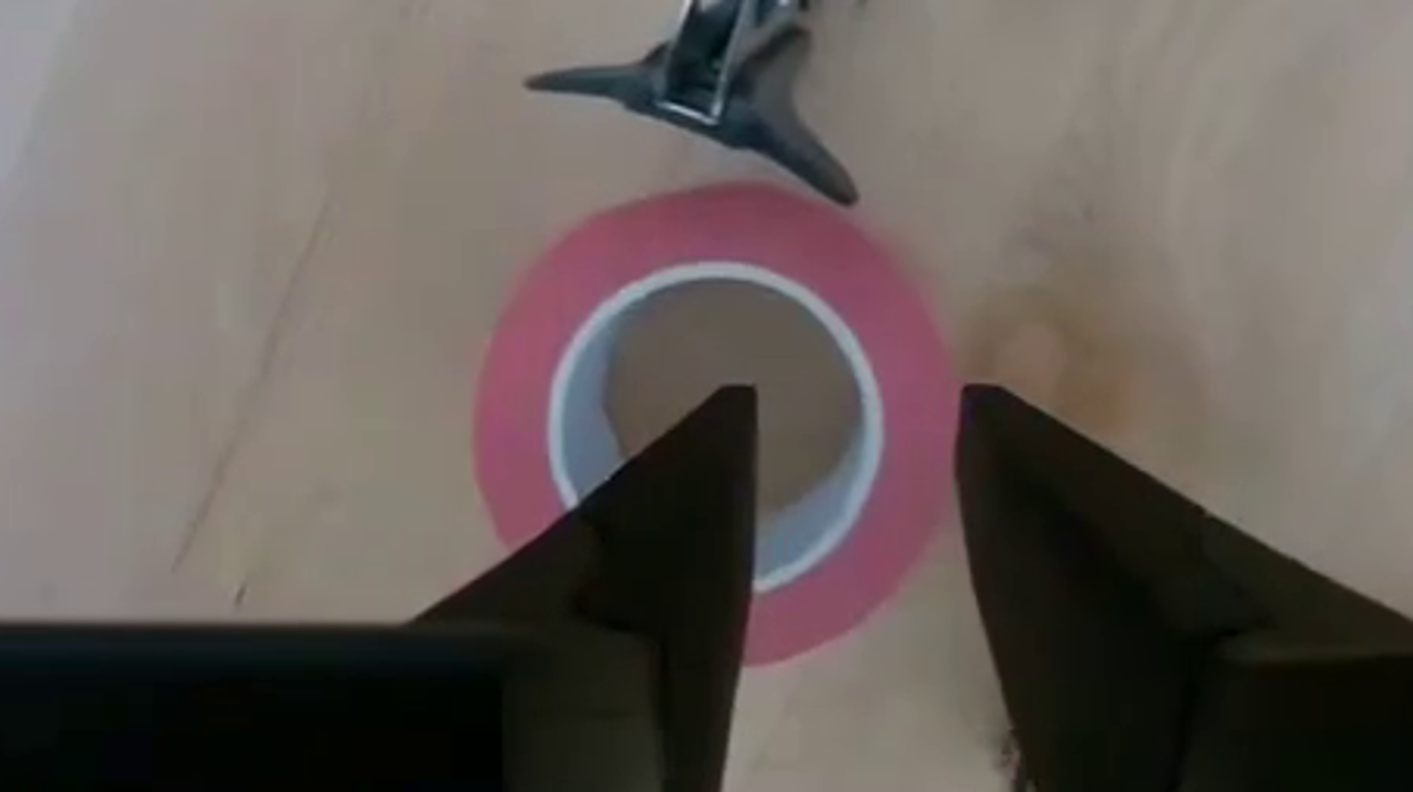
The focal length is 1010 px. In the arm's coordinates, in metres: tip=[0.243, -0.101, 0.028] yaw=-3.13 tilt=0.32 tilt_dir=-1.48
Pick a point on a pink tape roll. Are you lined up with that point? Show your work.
Pink tape roll: at (909, 375)
Where the gripper would land: (845, 401)
Offset right in the image ≈ 0.008 m
Offset up in the image ≈ 0.004 m
Image right, in the arm's axes = (cos(yaw), sin(yaw)) = (cos(-3.13), sin(-3.13)) = (-1.000, -0.012)
Image up, in the arm's axes = (-sin(yaw), cos(yaw)) = (0.012, -1.000)
Move = offset right * image right + offset up * image up = 0.008 * (-1.000, -0.012) + 0.004 * (0.012, -1.000) = (-0.008, -0.004) m
Target = tip + move = (0.243, -0.101) + (-0.008, -0.004) = (0.235, -0.105) m
Length of the move = sqrt((-0.008)^2 + (-0.004)^2) = 0.009 m
Lined up (within 0.02 m)? 0.009 < 0.02, so yes
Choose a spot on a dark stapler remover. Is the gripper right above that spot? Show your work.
Dark stapler remover: at (753, 26)
Where the gripper would land: (845, 401)
Offset right in the image ≈ -0.011 m
Offset up in the image ≈ 0.043 m
Image right, in the arm's axes = (cos(yaw), sin(yaw)) = (cos(-3.13), sin(-3.13)) = (-1.000, -0.012)
Image up, in the arm's axes = (-sin(yaw), cos(yaw)) = (0.012, -1.000)
Move = offset right * image right + offset up * image up = -0.011 * (-1.000, -0.012) + 0.043 * (0.012, -1.000) = (0.012, -0.043) m
Target = tip + move = (0.243, -0.101) + (0.012, -0.043) = (0.255, -0.144) m
Length of the move = sqrt(0.012^2 + (-0.043)^2) = 0.045 m
Lined up (within 0.02 m)? 0.045 >= 0.02, so no
